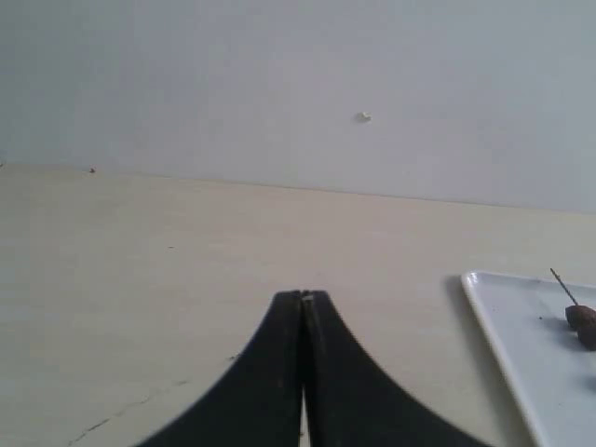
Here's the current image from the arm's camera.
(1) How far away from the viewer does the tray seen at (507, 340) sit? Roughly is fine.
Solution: 0.44 m
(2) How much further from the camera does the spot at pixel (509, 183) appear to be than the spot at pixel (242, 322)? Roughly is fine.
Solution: 0.32 m
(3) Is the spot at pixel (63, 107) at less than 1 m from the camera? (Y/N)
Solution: Y
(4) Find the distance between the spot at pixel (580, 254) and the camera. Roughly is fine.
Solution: 0.63 m
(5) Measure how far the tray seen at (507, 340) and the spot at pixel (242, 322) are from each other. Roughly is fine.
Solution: 0.25 m
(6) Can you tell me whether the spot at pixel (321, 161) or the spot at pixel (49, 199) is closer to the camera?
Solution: the spot at pixel (49, 199)
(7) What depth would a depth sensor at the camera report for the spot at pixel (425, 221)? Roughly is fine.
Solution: 0.66 m
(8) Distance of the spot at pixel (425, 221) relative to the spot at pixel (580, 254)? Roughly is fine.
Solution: 0.21 m
